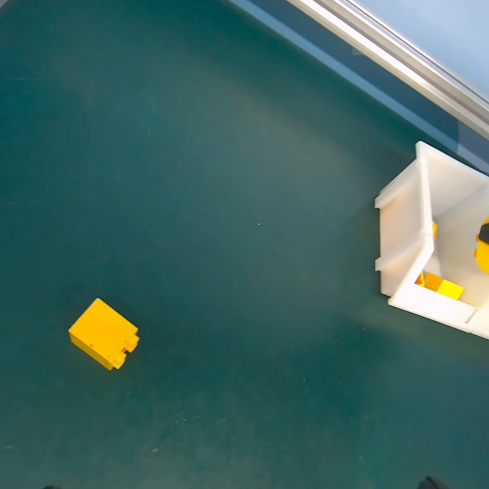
How far from the camera would you say the yellow brick located at <101, 331> is? Answer in cm. Leave out the unit.
25.1
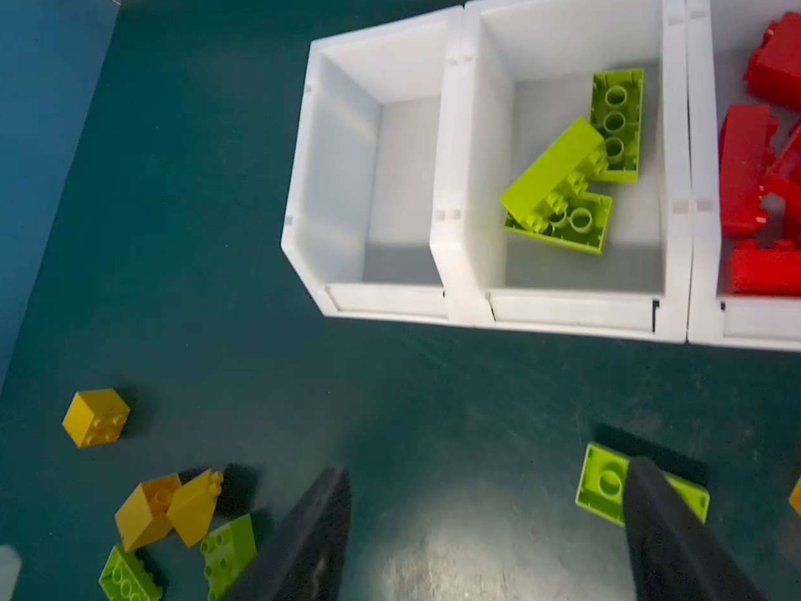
How far from the camera would you say the green brick located at <615, 86> is? Answer in cm. Leave out the unit.
26.5
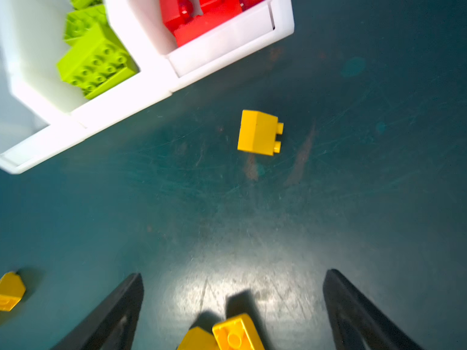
How far from the camera would you say the small yellow lego located at <7, 292> is? Answer in cm. Leave out the unit.
28.2
